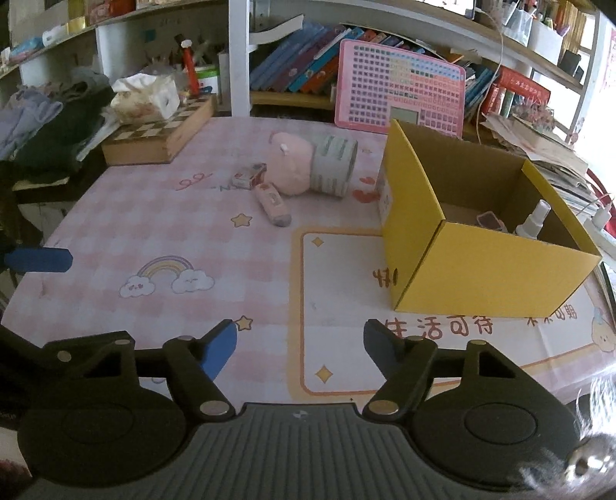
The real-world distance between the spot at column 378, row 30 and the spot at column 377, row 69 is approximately 11.9 centimetres.
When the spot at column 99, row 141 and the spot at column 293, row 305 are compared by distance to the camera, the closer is the spot at column 293, row 305.
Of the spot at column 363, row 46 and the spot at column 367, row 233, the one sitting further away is the spot at column 363, row 46.
